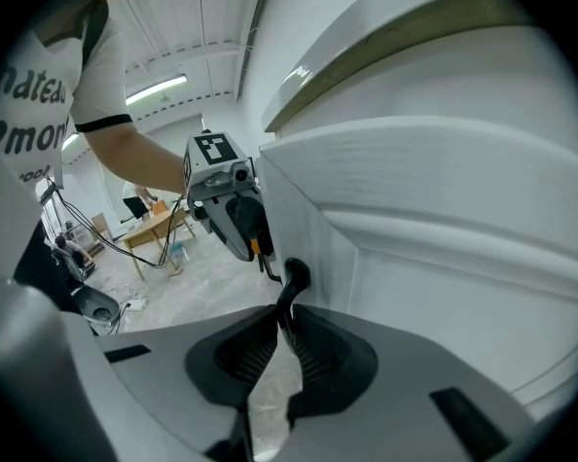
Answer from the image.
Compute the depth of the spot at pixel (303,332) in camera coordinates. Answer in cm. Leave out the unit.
8.6
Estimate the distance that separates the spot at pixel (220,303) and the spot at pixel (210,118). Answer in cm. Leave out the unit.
399.1
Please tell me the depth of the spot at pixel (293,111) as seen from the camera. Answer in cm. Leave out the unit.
23.8
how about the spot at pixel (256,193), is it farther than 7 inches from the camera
Yes
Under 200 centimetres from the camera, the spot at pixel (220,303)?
Yes
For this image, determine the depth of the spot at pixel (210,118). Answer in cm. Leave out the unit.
276.4
